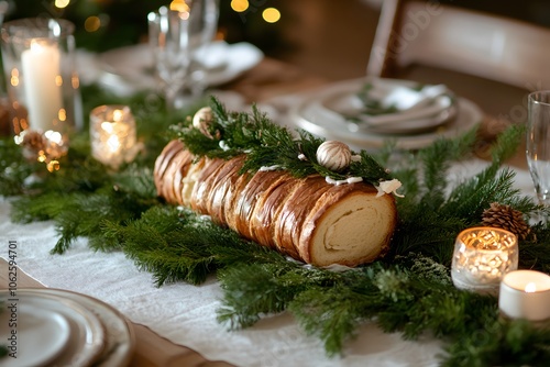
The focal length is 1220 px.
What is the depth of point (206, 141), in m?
1.419
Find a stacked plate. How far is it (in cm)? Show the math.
Location: (385, 113)
Endpoints: (290, 111), (482, 113)
Span in the image = √((482 - 290)² + (113 - 111)²) = 192 px
Real span ≈ 27.4 cm
Depth = focal length × real span / span in the image = 1220 × 27.4 / 192 = 174.1 cm
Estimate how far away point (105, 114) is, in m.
1.619
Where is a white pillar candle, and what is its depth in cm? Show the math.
Location: (43, 85)
Endpoints: (39, 41), (45, 131)
Span in the image = √((45 - 39)² + (131 - 41)²) = 90 px
Real span ≈ 12.4 cm
Depth = focal length × real span / span in the image = 1220 × 12.4 / 90 = 168.1 cm
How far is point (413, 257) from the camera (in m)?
1.332
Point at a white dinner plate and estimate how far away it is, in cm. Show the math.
Location: (366, 137)
Endpoints: (289, 113), (479, 122)
Span in the image = √((479 - 289)² + (122 - 113)²) = 190 px
Real span ≈ 26.8 cm
Depth = focal length × real span / span in the image = 1220 × 26.8 / 190 = 172.1 cm
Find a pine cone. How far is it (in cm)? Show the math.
Location: (506, 220)
Endpoints: (484, 210), (530, 230)
Span in the image = √((530 - 484)² + (230 - 210)²) = 50 px
Real span ≈ 5.5 cm
Depth = focal length × real span / span in the image = 1220 × 5.5 / 50 = 134.2 cm
